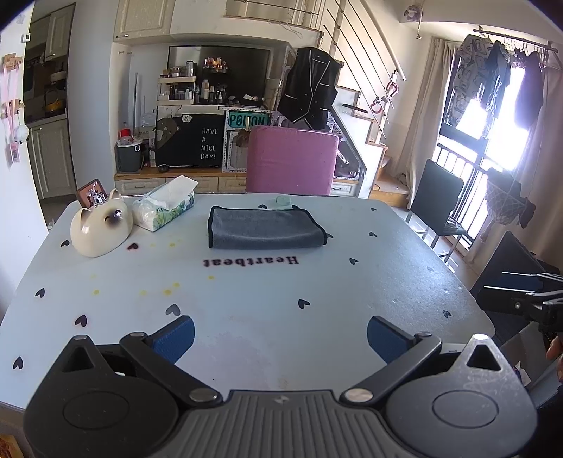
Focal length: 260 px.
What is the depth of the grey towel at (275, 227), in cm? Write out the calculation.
Real size ≈ 29.6 cm
Edge pixels: (208, 228), (321, 227)
Size in the image = √((321 - 208)² + (228 - 227)²) = 113 px
Depth = focal length · real size / size in the image = 260 · 29.6 / 113 = 68.1 cm
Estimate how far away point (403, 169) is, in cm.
298.3
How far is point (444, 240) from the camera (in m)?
2.331
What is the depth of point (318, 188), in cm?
228.0
